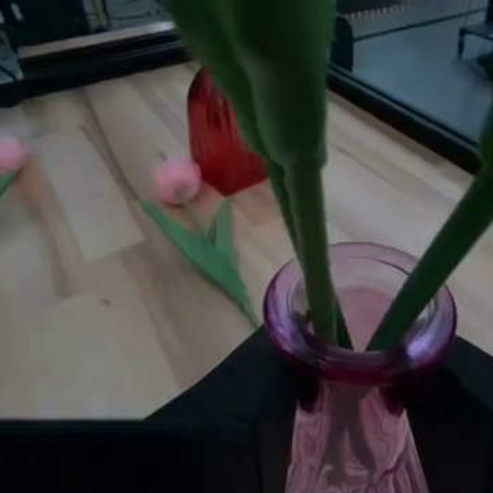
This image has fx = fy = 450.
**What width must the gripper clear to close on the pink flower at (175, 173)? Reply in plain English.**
The estimated width of the pink flower at (175, 173) is 0.034m.

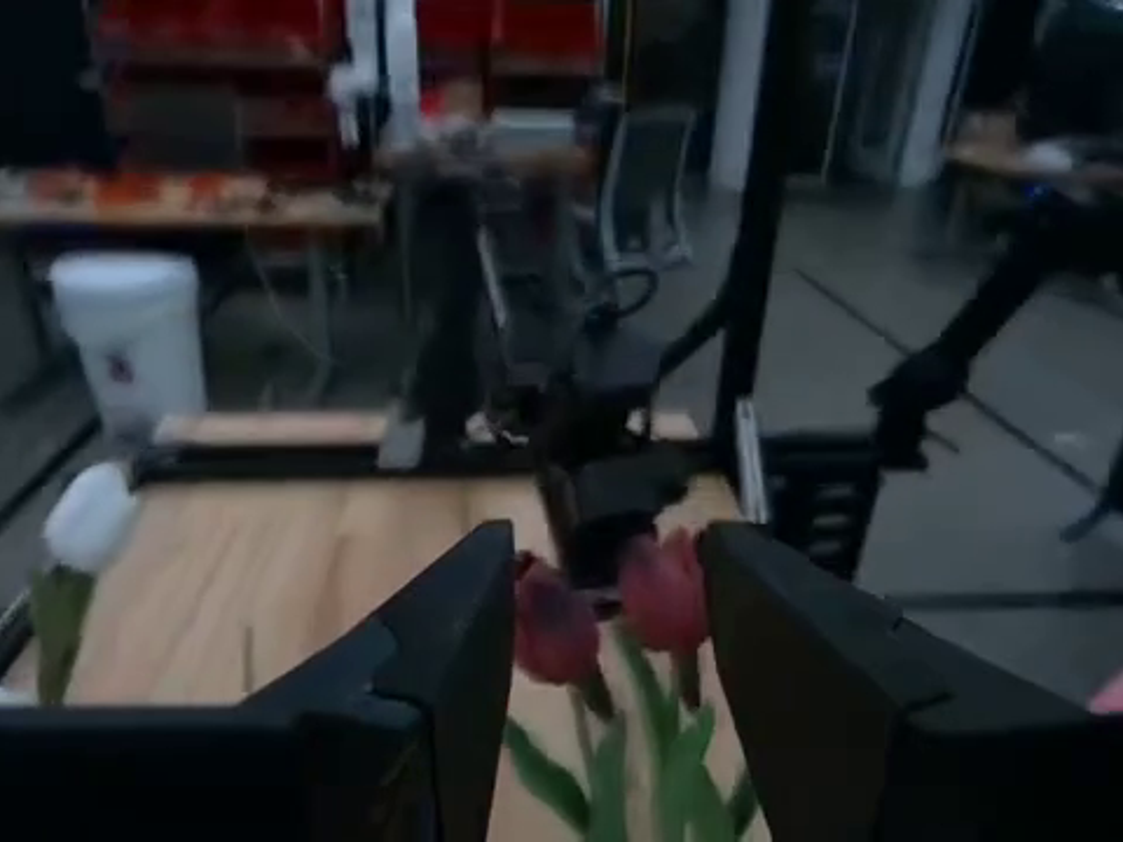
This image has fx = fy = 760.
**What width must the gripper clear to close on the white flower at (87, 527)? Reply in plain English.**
The estimated width of the white flower at (87, 527) is 0.032m.

